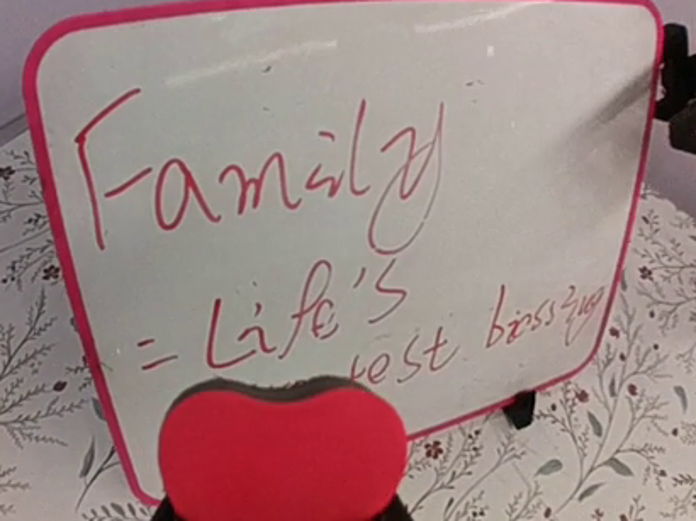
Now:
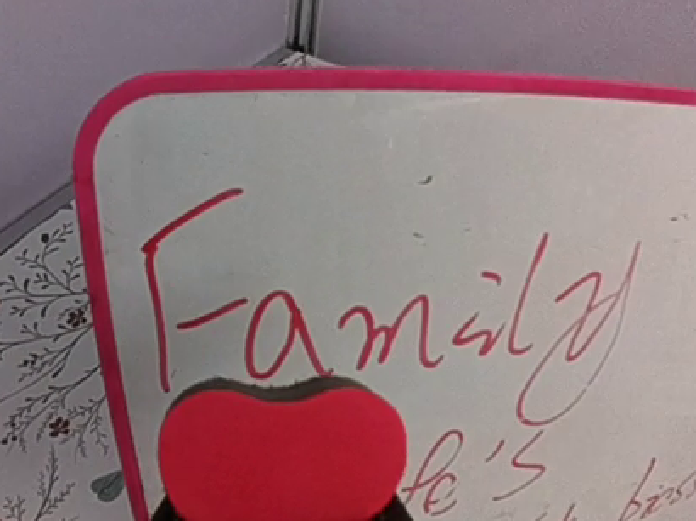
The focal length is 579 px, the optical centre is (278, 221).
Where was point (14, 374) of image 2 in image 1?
[19, 228]
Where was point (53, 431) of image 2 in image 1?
[45, 275]
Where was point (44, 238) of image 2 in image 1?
hidden
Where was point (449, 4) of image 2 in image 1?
out of view
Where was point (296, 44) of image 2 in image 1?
out of view
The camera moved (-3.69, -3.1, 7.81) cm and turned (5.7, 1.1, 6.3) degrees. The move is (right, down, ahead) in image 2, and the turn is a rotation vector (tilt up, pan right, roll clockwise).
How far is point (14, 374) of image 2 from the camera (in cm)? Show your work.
Match in image 1: (19, 228)
Lens distortion: too large to triangulate
Estimated depth ≈ 36.8 cm
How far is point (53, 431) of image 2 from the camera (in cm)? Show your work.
Match in image 1: (45, 275)
Lens distortion: too large to triangulate
Estimated depth ≈ 34.0 cm
